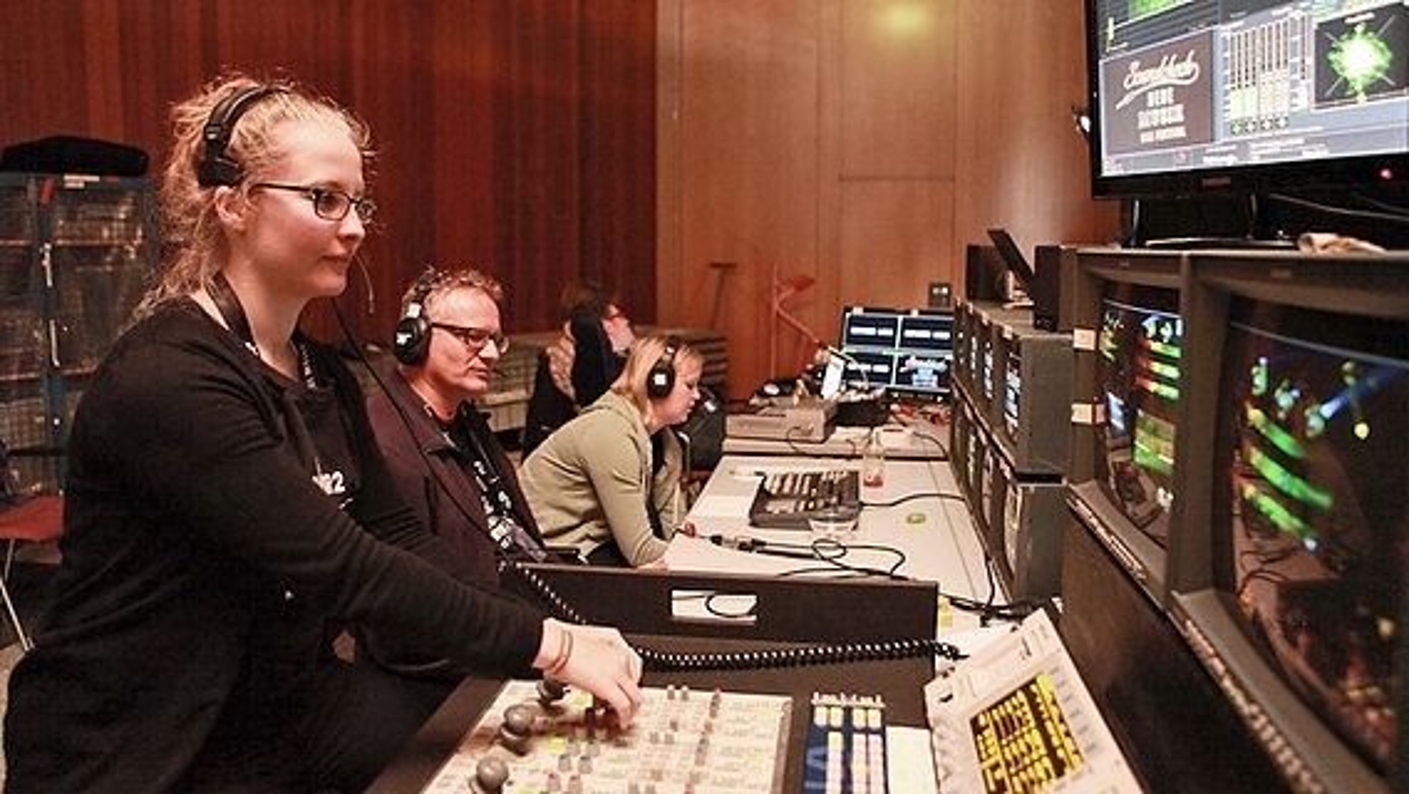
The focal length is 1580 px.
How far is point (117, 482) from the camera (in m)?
1.76
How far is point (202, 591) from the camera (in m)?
1.81
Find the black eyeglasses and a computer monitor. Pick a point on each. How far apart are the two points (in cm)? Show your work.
Black eyeglasses: at (328, 202), depth ≈ 187.7 cm
Computer monitor: at (1127, 403), depth ≈ 174.5 cm
Difference across the image ≈ 94.1 cm
Depth difference = 187.7 − 174.5 = 13.2 cm
Total distance = √(difference across the image² + depth difference²) = √(94.1² + 13.2²) = 95.0 cm
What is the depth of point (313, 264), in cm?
189.4
